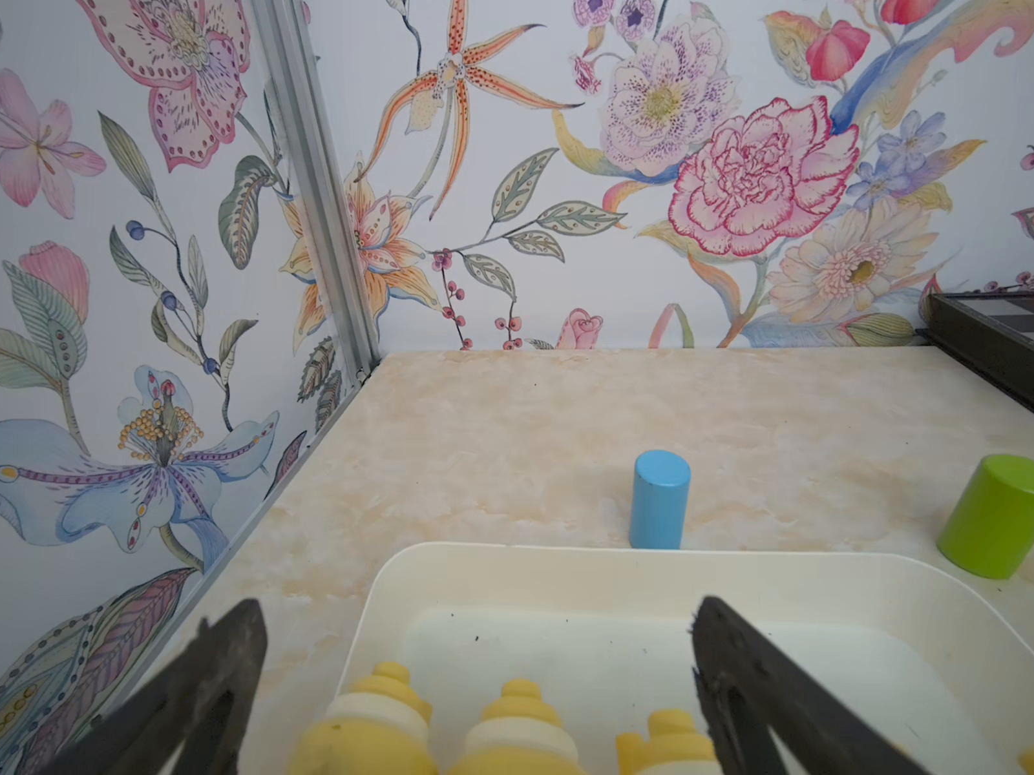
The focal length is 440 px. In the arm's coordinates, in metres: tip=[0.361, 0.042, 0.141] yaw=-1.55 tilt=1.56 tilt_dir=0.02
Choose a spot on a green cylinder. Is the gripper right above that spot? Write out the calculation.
Green cylinder: at (999, 496)
Where the gripper would land: (501, 756)
Error right in the image: about 0.255 m
Error up in the image: about 0.107 m
Image right, in the arm's axes = (cos(yaw), sin(yaw)) = (cos(-1.55), sin(-1.55)) = (0.021, -1.000)
Image up, in the arm's axes = (-sin(yaw), cos(yaw)) = (1.000, 0.021)
Move = error right * image right + error up * image up = 0.255 * (0.021, -1.000) + 0.107 * (1.000, 0.021) = (0.112, -0.253) m
New position = tip + move = (0.361, 0.042) + (0.112, -0.253) = (0.473, -0.211) m
Distance to move = sqrt(0.112^2 + (-0.253)^2) = 0.277 m
Lined up (within 0.02 m)? 0.277 >= 0.02, so no
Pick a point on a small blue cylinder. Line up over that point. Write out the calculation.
Small blue cylinder: at (663, 472)
Where the gripper would land: (501, 756)
Error right in the image: about 0.095 m
Error up in the image: about 0.132 m
Image right, in the arm's axes = (cos(yaw), sin(yaw)) = (cos(-1.55), sin(-1.55)) = (0.021, -1.000)
Image up, in the arm's axes = (-sin(yaw), cos(yaw)) = (1.000, 0.021)
Move = error right * image right + error up * image up = 0.095 * (0.021, -1.000) + 0.132 * (1.000, 0.021) = (0.134, -0.092) m
New position = tip + move = (0.361, 0.042) + (0.134, -0.092) = (0.495, -0.050) m
Distance to move = sqrt(0.134^2 + (-0.092)^2) = 0.163 m
Already lined up (within 0.02 m)? 0.163 >= 0.02, so no
